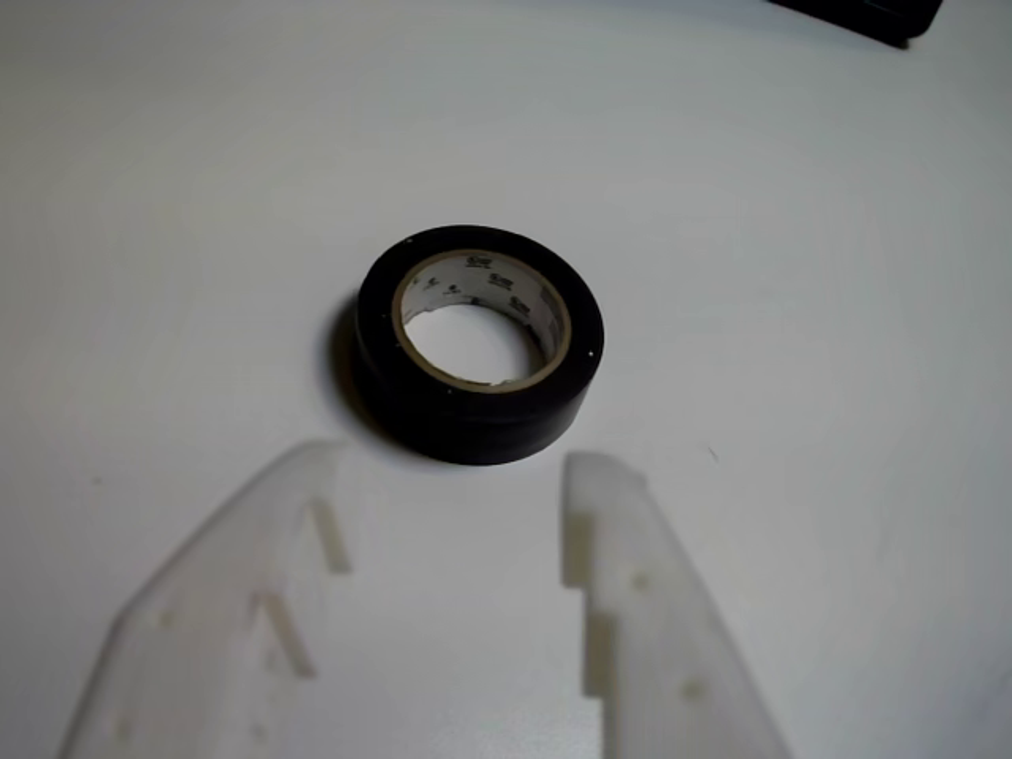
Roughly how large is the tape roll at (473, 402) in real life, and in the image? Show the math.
Actual size ≈ 14.7 cm
Edge pixels: (360, 291), (582, 397)
Size in pixels = √((582 − 360)² + (397 − 291)²) = 246 px
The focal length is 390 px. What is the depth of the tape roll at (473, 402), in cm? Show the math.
Depth = focal length × actual size / size in pixels = 390 × 14.7 / 246 = 23.3 cm
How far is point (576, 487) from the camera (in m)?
0.25
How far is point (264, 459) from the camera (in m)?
0.24
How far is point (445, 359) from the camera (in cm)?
26.0
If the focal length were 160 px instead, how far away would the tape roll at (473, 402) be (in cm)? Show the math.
Depth = focal length × actual size / size in pixels = 160 × 14.7 / 246 = 9.6 cm
